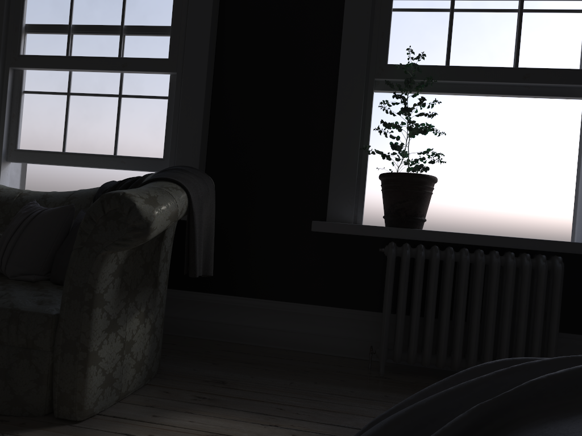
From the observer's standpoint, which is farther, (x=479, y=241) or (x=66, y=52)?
(x=66, y=52)

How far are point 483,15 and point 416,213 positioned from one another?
1385 millimetres

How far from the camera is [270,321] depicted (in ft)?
11.7

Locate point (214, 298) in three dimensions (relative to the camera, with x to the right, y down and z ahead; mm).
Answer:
(-554, 510, 3652)

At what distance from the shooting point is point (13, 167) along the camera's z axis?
418 cm

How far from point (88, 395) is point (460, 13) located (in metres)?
3.12

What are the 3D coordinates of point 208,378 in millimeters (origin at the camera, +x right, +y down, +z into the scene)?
(-444, 817, 2725)

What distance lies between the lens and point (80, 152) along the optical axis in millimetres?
3821

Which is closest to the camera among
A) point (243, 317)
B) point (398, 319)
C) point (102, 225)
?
point (102, 225)

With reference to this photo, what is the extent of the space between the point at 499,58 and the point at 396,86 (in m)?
0.71

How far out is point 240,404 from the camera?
2.38 metres

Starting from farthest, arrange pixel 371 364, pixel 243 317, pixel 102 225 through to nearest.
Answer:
pixel 243 317 → pixel 371 364 → pixel 102 225

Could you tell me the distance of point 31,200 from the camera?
3248 mm

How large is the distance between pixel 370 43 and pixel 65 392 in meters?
2.76

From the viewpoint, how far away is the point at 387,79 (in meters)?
3.37

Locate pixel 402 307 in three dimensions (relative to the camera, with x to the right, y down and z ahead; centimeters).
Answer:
(68, 48, 305)

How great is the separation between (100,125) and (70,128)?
246 millimetres

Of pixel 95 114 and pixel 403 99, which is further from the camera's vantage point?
pixel 95 114

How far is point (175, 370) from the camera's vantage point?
9.29 feet

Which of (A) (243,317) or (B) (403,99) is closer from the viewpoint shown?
(B) (403,99)

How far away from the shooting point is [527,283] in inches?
115

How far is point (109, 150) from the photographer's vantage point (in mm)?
3798

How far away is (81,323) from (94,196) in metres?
1.28
